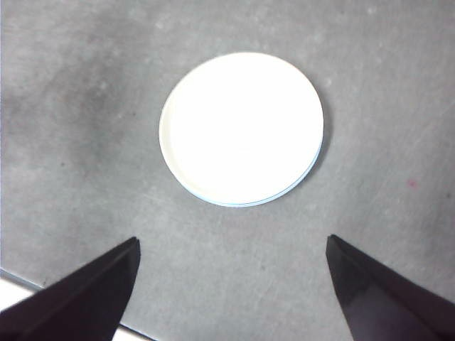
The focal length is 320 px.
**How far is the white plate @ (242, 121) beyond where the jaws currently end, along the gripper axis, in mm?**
322 millimetres

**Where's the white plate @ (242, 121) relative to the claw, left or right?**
right

